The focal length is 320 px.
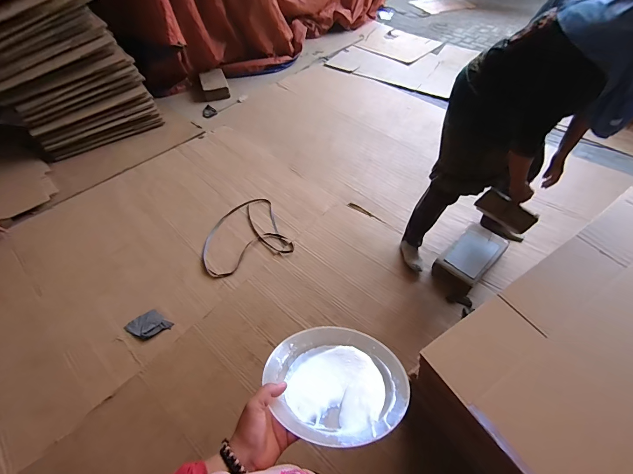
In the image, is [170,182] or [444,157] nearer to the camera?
[444,157]

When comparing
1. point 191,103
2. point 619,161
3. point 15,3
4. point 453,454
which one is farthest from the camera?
point 191,103

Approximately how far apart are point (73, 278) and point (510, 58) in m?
1.95

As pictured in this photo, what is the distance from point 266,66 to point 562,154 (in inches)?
85.18

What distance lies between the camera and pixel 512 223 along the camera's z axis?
120.8 cm

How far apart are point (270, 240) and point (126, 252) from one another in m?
0.70

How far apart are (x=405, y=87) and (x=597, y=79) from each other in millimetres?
1698

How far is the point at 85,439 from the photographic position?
42.94 inches

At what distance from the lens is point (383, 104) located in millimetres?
2290

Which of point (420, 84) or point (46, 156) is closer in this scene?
point (46, 156)

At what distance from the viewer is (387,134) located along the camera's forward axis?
2132 millimetres

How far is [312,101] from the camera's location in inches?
94.07

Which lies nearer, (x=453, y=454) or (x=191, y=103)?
(x=453, y=454)

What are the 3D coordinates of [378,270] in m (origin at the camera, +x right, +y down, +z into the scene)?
(0.293, 0.160, 1.512)

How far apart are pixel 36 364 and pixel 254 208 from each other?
3.693 feet

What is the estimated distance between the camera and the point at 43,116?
5.906 ft

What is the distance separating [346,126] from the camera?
2189mm

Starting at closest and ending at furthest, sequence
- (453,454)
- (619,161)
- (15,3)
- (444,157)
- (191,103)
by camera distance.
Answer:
(453,454) < (444,157) < (15,3) < (619,161) < (191,103)

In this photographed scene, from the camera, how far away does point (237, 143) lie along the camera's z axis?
2.05 meters

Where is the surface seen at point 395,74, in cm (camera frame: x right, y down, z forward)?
(62.3, -128.8, 252.4)

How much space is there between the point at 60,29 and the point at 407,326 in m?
2.25

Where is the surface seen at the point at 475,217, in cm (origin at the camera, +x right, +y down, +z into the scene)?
(84.0, -10.2, 168.0)

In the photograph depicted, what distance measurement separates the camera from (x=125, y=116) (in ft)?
6.52
